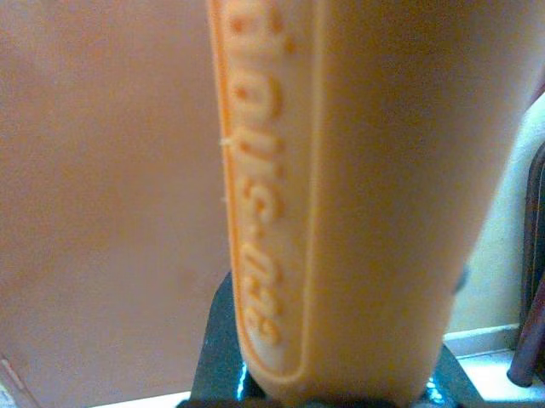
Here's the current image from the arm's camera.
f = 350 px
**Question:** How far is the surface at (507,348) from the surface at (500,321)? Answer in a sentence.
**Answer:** I'd say 9.6 cm.

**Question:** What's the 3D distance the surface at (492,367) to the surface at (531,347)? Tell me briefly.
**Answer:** About 12.6 cm apart.

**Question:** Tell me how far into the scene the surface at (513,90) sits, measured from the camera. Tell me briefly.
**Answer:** Close to 4.4 cm.

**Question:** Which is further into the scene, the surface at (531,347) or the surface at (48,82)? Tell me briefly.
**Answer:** Farther: the surface at (531,347)

